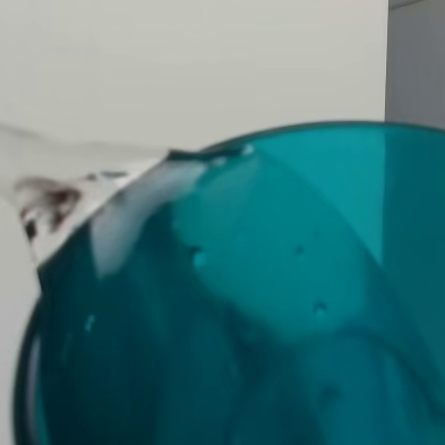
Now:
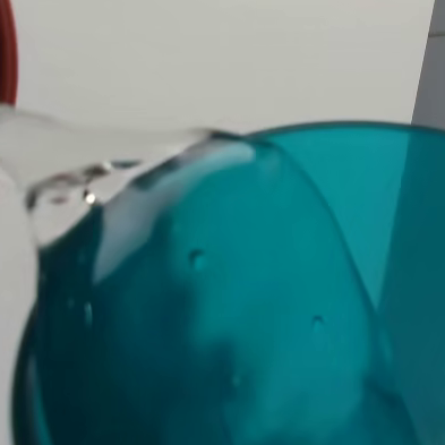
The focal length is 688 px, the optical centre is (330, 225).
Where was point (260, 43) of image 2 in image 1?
[213, 42]
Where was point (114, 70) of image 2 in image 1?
[71, 91]
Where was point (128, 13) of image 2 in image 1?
[75, 34]
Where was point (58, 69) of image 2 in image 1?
[15, 98]
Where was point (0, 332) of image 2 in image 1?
[1, 352]
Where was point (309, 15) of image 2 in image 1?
[259, 7]
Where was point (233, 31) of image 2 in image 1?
[184, 34]
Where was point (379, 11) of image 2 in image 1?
out of view
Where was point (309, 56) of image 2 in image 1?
[266, 46]
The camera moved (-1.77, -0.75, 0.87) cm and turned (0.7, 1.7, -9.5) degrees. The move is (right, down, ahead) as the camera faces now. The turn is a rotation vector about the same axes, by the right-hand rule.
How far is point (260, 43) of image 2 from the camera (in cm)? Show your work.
In image 1: (213, 42)
Lens distortion: small
Without the rotation = (213, 42) rotated by (-0.7, -1.7, 9.5) degrees = (224, 32)
Disparity in x = 224 − 260 = -36 px
Pixels from centre = 224 − 330 = -106 px
Depth = (focal length × move right − pixels from centre × move ahead) ÷ disparity = (688 × (-1.77) − (-106) × 0.87) ÷ (-36) = (-1217.76 − (-92.22)) ÷ (-36) = -1125.54 ÷ (-36) = 31.3 cm
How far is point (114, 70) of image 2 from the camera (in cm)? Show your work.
In image 1: (71, 91)
Lens distortion: small
Without the rotation = (71, 91) rotated by (-0.7, -1.7, 9.5) degrees = (74, 55)
Disparity in x = 74 − 114 = -40 px
Pixels from centre = 74 − 330 = -256 px
Depth = (focal length × move right − pixels from centre × move ahead) ÷ disparity = (688 × (-1.77) − (-256) × 0.87) ÷ (-40) = (-1217.76 − (-222.72)) ÷ (-40) = -995.04 ÷ (-40) = 24.9 cm
